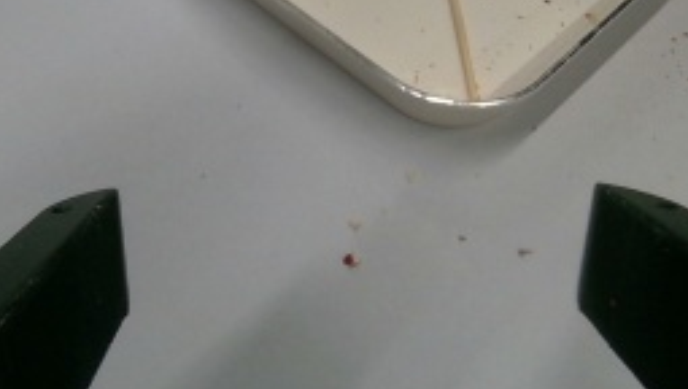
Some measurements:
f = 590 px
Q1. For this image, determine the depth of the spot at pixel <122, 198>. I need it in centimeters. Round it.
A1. Roughly 16 cm.

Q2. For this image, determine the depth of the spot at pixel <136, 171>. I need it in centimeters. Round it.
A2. Roughly 16 cm.

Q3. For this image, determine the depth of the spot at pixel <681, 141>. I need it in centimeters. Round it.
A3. Roughly 19 cm.

